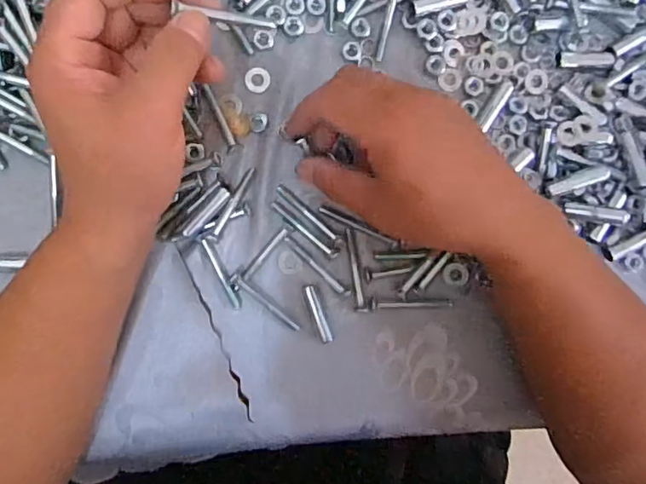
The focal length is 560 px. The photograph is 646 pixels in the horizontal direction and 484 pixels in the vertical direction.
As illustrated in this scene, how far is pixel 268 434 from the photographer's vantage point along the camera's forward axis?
0.37 meters

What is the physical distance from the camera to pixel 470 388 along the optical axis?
38.4cm

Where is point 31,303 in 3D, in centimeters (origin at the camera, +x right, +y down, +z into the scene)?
(-15.1, 3.2, 29.0)

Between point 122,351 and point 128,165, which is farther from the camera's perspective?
point 122,351

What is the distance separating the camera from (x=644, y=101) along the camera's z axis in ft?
1.26

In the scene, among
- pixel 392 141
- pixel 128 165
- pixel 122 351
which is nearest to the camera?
pixel 128 165

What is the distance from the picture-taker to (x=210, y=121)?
1.207 feet

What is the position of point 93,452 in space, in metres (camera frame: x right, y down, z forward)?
(-0.152, 0.139, 0.369)

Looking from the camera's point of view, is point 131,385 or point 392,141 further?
point 131,385

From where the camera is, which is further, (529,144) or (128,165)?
(529,144)

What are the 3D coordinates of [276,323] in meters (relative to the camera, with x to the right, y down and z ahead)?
(-0.031, 0.054, 0.371)

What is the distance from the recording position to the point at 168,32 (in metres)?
0.26

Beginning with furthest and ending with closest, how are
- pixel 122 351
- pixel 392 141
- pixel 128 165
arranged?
pixel 122 351
pixel 392 141
pixel 128 165

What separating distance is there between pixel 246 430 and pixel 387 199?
18.1cm

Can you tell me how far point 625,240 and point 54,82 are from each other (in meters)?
0.36

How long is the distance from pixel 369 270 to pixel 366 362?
0.06 m

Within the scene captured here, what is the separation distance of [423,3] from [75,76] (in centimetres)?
22.9

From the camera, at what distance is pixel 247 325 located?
1.208 feet

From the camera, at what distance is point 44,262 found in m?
0.29

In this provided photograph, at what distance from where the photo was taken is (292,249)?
0.37 metres

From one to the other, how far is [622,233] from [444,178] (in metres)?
0.17

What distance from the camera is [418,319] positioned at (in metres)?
0.38

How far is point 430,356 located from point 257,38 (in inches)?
9.52
